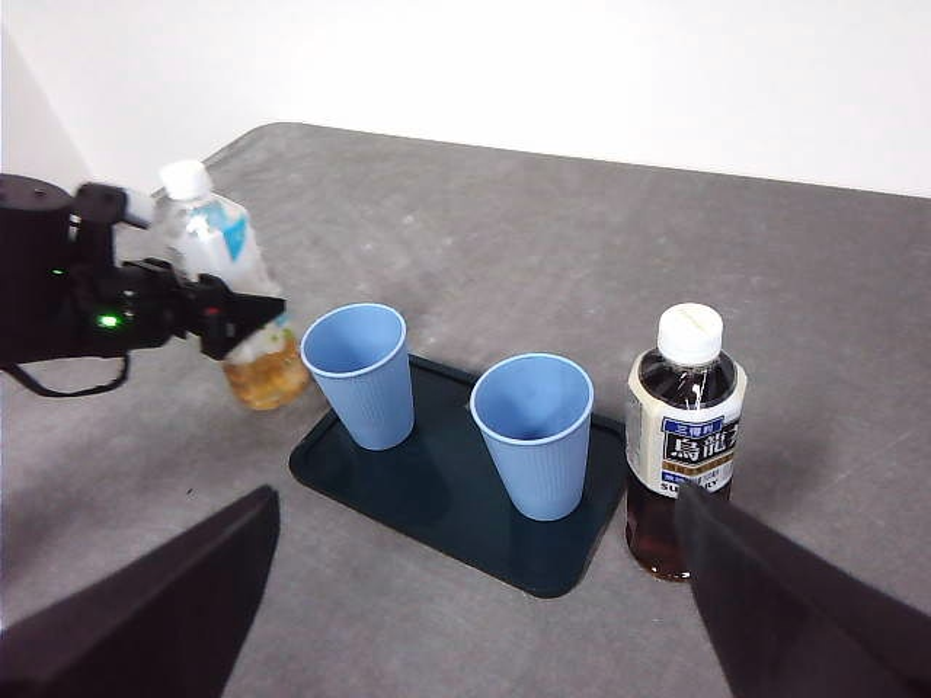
<question>With col = int(2 * x / width), which index would the bottle at <687, 386> get, column 0 or column 1?</question>
<answer>column 1</answer>
<question>Which side of the frame, right or left, would you cut away to lose the cup while keeping the bottle at <687, 386>?</question>
<answer>left</answer>
